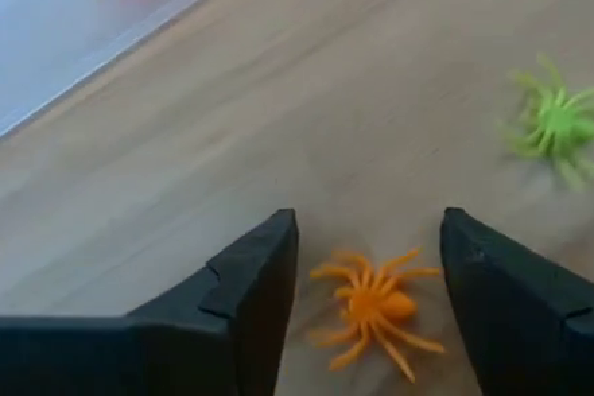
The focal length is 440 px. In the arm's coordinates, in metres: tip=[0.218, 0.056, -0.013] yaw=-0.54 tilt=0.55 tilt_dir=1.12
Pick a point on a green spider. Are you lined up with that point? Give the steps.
Green spider: pixel (562, 124)
Spot straight below the gripper: (374, 234)
Gap right in the image ≈ 0.049 m
Gap up in the image ≈ 0.027 m
Image right, in the arm's axes = (cos(yaw), sin(yaw)) = (cos(-0.54), sin(-0.54)) = (0.858, -0.514)
Image up, in the arm's axes = (-sin(yaw), cos(yaw)) = (0.514, 0.858)
Move = gap right × image right + gap up × image up = 0.049 × (0.858, -0.514) + 0.027 × (0.514, 0.858) = (0.056, -0.002) m
New position = tip + move = (0.218, 0.056) + (0.056, -0.002) = (0.274, 0.054) m
Length of the move = √(0.056² + (-0.002)²) = 0.056 m
Lined up (within 0.02 m)? 0.056 ≥ 0.02, so no
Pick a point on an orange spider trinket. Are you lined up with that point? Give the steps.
Orange spider trinket: pixel (371, 307)
Spot straight below the gripper: (374, 234)
Gap right in the image ≈ -0.002 m
Gap up in the image ≈ -0.019 m
Image right, in the arm's axes = (cos(yaw), sin(yaw)) = (cos(-0.54), sin(-0.54)) = (0.858, -0.514)
Image up, in the arm's axes = (-sin(yaw), cos(yaw)) = (0.514, 0.858)
Move = gap right × image right + gap up × image up = -0.002 × (0.858, -0.514) + (-0.019) × (0.514, 0.858) = (-0.011, -0.015) m
New position = tip + move = (0.218, 0.056) + (-0.011, -0.015) = (0.207, 0.041) m
Length of the move = √((-0.011)² + (-0.015)²) = 0.019 m
Lined up (within 0.02 m)? 0.019 < 0.02, so yes
